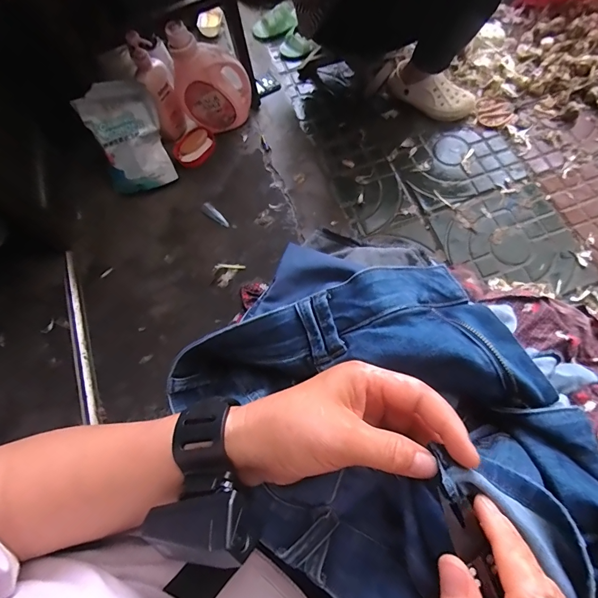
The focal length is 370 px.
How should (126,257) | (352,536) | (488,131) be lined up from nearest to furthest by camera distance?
(352,536)
(126,257)
(488,131)

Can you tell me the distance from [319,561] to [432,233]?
2.704 ft

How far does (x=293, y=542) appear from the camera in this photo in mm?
267

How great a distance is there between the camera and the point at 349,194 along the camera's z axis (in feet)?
3.181

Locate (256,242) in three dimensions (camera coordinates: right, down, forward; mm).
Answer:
(-105, -138, 914)

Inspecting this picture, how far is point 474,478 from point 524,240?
86.8 centimetres

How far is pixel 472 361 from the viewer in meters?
0.277

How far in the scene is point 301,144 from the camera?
1.034 meters

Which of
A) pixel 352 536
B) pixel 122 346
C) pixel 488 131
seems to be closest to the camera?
pixel 352 536

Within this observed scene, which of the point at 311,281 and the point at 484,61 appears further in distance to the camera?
the point at 484,61

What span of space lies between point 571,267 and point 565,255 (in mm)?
32

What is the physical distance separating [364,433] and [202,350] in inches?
7.32

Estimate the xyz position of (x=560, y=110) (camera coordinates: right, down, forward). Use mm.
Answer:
(722, -520, 1026)

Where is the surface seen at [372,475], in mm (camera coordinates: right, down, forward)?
(46, 112, 235)

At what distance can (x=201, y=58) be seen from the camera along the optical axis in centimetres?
83.9

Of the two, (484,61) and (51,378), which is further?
(484,61)

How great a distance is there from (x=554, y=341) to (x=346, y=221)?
0.529 meters

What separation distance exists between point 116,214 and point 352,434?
3.013ft

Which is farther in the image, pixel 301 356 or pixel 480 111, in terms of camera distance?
pixel 480 111

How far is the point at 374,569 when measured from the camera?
0.246m

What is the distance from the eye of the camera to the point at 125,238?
91.8 cm

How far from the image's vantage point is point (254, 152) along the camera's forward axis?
99.1 cm

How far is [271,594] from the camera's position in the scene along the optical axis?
270 mm
